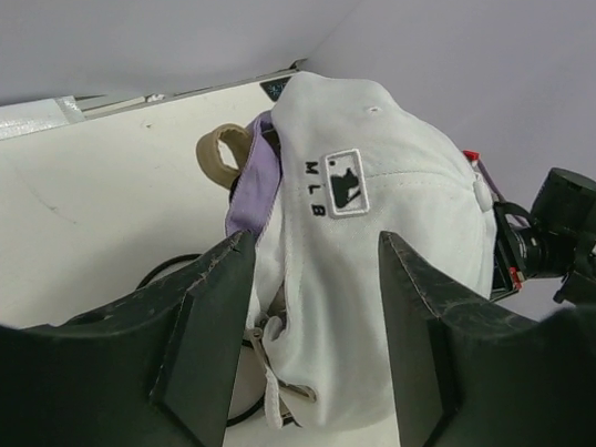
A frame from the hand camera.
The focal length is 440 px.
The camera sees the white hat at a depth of 19.1 cm.
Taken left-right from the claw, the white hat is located 2.1 cm right.
